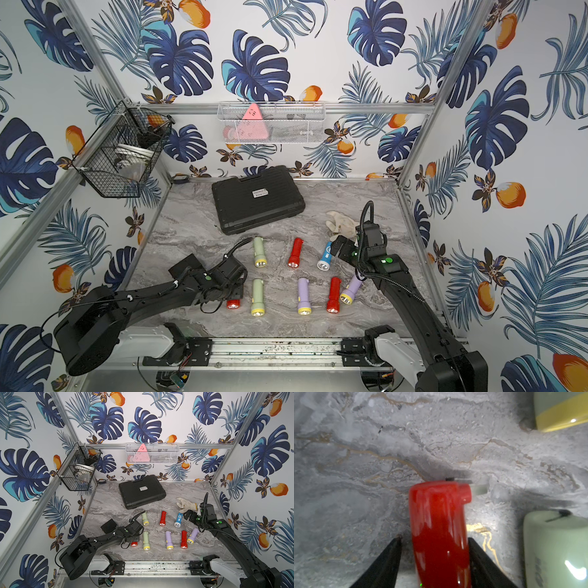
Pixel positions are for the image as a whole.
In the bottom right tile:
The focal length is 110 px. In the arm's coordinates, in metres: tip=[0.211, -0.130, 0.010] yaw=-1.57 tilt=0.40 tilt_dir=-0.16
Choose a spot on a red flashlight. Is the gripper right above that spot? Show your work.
Red flashlight: pixel (436, 517)
Spot straight below the gripper: (433, 544)
Error right in the image ~ 0.000 m
Error up in the image ~ 0.032 m
Image right, in the arm's axes = (cos(yaw), sin(yaw)) = (cos(-1.57), sin(-1.57)) = (0.001, -1.000)
Image up, in the arm's axes = (-sin(yaw), cos(yaw)) = (1.000, 0.001)
Move = error right * image right + error up * image up = 0.000 * (0.001, -1.000) + 0.032 * (1.000, 0.001) = (0.032, 0.000) m
Goal = tip + move = (0.211, -0.130) + (0.032, 0.000) = (0.243, -0.130) m
Length of the move = sqrt(0.032**2 + 0.000**2) = 0.032 m
Lined up (within 0.02 m)? 0.032 >= 0.02, so no
